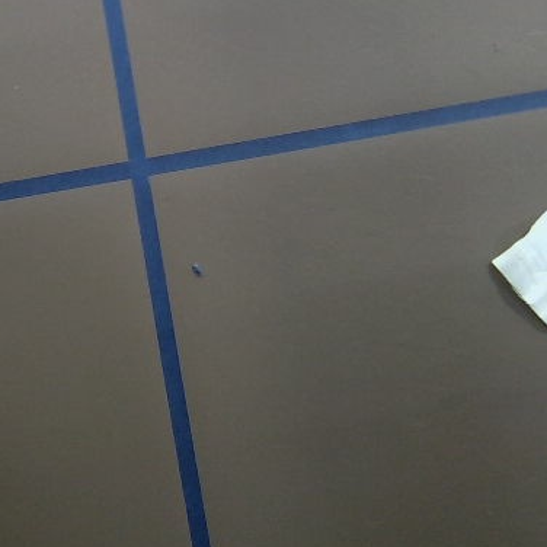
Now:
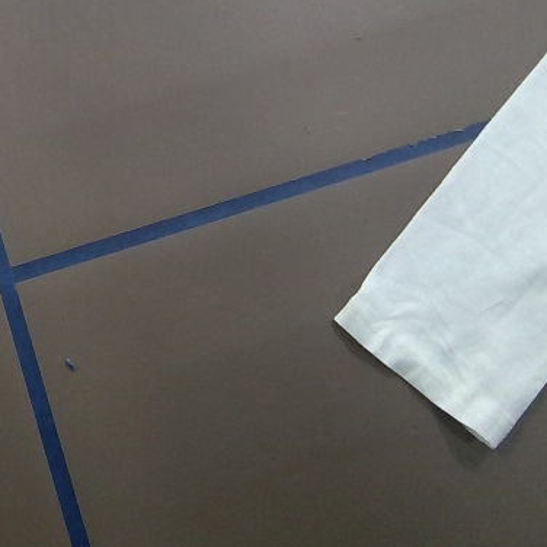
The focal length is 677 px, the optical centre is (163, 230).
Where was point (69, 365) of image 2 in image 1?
[195, 270]
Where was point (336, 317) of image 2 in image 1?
[495, 260]
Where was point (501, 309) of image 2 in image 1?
out of view
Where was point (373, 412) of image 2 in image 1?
[517, 367]
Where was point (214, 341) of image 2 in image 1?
[356, 267]
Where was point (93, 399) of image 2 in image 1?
[218, 309]
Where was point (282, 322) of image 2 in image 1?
[434, 257]
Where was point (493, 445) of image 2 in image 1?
out of view
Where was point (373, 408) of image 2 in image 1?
[518, 363]
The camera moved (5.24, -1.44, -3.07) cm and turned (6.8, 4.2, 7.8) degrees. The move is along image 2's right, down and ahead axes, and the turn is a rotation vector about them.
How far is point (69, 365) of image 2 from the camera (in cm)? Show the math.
Match in image 1: (195, 270)
Lens distortion: small
Without the rotation = (195, 270) rotated by (-6.8, -4.2, -7.8) degrees = (156, 350)
Parallax in x = 156 - 69 = 87 px
Pixels from centre = 156 - 163 = -7 px
Depth = (focal length * move right - pixels from centre * move ahead) / parallax = (677 * 5.24 - (-7) * (-3.07)) / 87 = (3547.48 - 21.49) / 87 = 3525.99 / 87 = 40.5 cm
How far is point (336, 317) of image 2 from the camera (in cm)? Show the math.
Match in image 1: (495, 260)
Lens distortion: small
Without the rotation = (495, 260) rotated by (-6.8, -4.2, -7.8) degrees = (444, 298)
Parallax in x = 444 - 336 = 108 px
Pixels from centre = 444 - 163 = 281 px
Depth = (focal length * move right - pixels from centre * move ahead) / parallax = (677 * 5.24 - 281 * (-3.07)) / 108 = (3547.48 - (-862.67)) / 108 = 4410.15 / 108 = 40.8 cm
